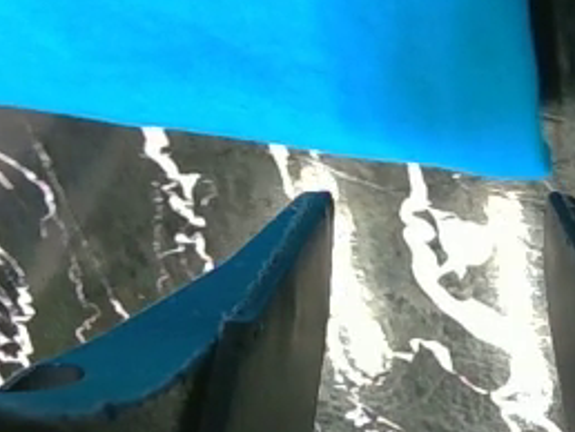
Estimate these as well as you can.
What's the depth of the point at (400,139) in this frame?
15.9 centimetres

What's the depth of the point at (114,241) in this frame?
26.3 centimetres

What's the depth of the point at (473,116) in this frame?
14.9 centimetres

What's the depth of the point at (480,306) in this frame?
20.8 centimetres

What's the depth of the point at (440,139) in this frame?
15.5 centimetres

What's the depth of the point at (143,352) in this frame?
8.7 centimetres

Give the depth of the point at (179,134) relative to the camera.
21.7 centimetres

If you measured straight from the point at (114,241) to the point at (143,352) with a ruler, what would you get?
18.0 centimetres

